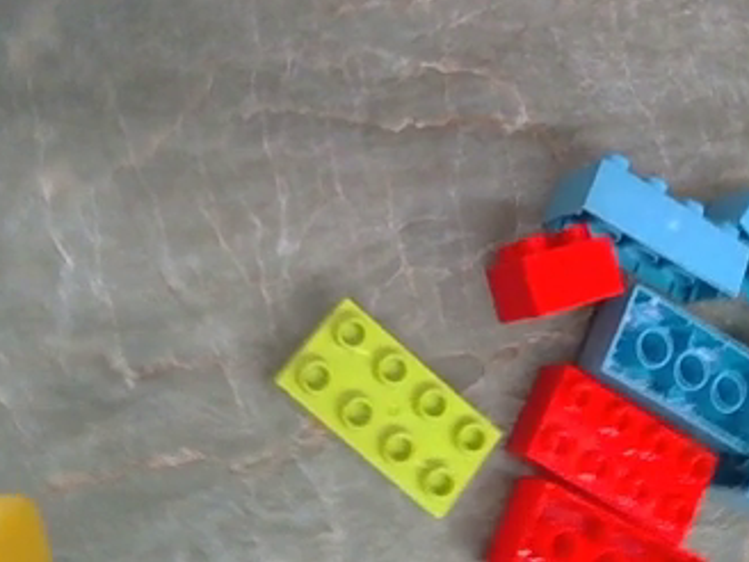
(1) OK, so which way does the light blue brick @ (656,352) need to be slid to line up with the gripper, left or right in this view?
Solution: left
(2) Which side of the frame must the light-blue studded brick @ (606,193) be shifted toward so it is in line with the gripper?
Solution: left
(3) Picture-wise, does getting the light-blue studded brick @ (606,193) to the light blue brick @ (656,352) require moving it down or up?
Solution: down
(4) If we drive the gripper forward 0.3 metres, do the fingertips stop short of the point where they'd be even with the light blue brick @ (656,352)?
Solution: no
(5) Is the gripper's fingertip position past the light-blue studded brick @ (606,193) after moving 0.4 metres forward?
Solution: yes
